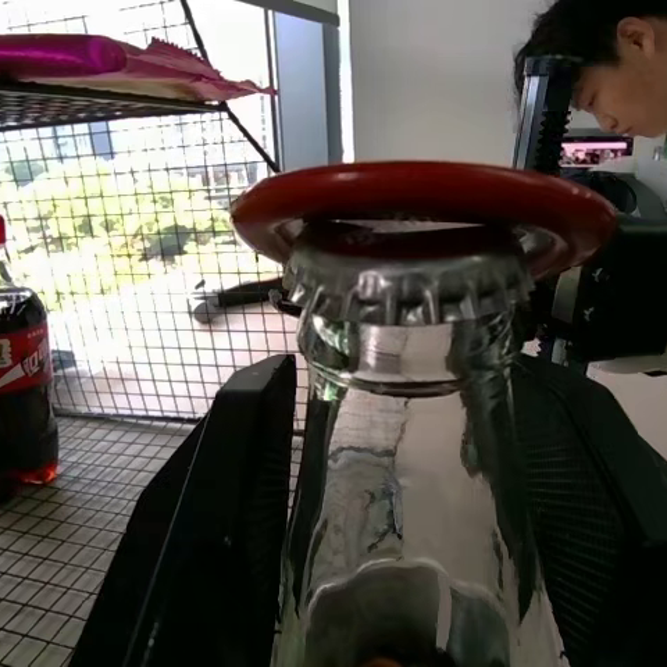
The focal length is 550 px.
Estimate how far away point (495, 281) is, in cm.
6.9
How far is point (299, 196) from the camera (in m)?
0.066
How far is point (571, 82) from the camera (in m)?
0.135
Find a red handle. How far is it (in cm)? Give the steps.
Pixel: (569, 218)
Edges: (234, 204), (614, 227)
Size in the image = sqrt((614 - 234)^2 + (227 - 204)^2) = 381 px
True size: about 4.9 cm
Distance from the camera = focal length * true size / size in the image = 550 * 4.9 / 381 = 7.1 cm
